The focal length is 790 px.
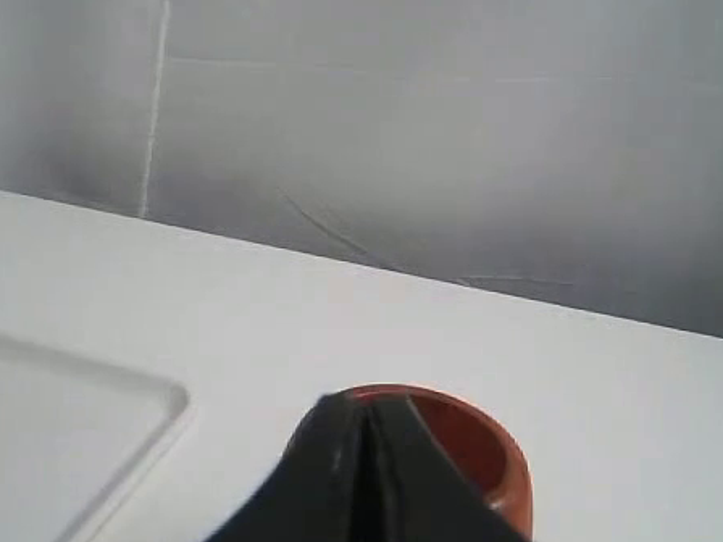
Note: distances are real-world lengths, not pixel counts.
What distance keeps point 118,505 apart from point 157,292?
248 mm

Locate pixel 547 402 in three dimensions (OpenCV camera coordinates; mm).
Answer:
(130, 92, 559)

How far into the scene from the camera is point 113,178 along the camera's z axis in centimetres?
83.1

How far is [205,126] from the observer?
2.609 ft

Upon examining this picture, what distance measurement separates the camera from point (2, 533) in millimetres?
372

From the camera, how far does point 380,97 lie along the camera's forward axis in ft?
2.490

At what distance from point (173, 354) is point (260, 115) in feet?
1.057

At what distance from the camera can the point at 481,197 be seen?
0.783m

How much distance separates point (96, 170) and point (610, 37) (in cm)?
52.1

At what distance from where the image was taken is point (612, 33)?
0.708 m

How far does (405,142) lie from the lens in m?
0.772

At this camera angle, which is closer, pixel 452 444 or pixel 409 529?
pixel 409 529

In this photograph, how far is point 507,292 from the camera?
0.818m

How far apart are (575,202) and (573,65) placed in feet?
0.425

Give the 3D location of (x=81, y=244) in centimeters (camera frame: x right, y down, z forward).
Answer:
(-24.1, -2.3, 68.4)

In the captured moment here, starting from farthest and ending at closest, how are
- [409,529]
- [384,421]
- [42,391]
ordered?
1. [42,391]
2. [384,421]
3. [409,529]

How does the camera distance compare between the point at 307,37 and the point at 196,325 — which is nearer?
the point at 196,325

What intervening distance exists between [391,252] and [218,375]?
33.1 centimetres

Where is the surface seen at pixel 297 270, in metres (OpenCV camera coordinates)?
(-0.057, -0.001, 0.704)

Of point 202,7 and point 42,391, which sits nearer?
point 42,391

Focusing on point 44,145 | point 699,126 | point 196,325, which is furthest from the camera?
point 44,145

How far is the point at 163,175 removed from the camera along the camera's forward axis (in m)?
0.823

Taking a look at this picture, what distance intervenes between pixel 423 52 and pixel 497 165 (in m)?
0.129
